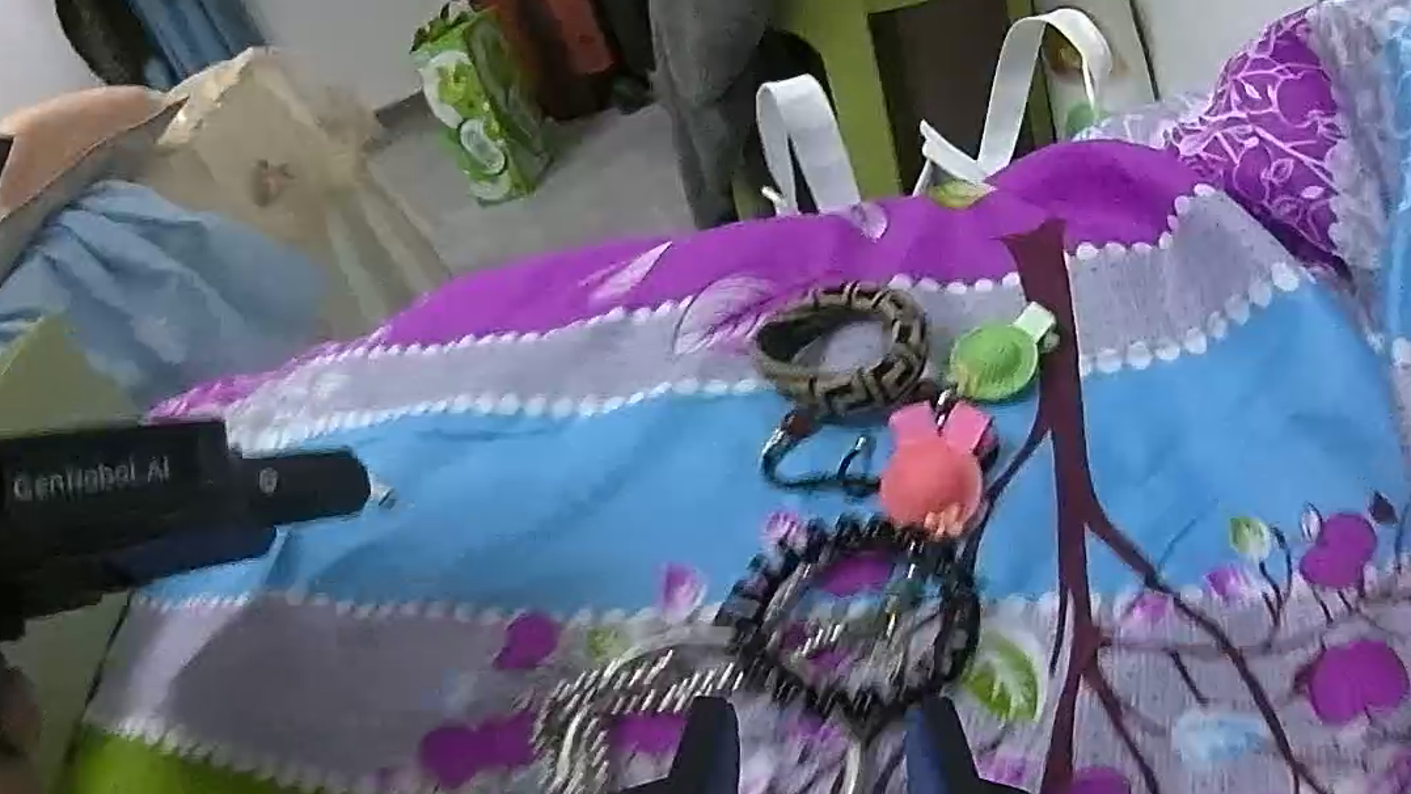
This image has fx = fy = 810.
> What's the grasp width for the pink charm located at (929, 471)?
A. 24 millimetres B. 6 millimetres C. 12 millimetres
A
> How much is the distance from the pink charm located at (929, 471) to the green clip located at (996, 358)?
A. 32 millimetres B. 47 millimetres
B
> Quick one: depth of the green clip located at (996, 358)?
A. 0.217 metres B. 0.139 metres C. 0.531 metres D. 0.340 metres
A
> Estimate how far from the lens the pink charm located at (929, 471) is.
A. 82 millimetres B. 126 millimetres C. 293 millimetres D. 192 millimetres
D
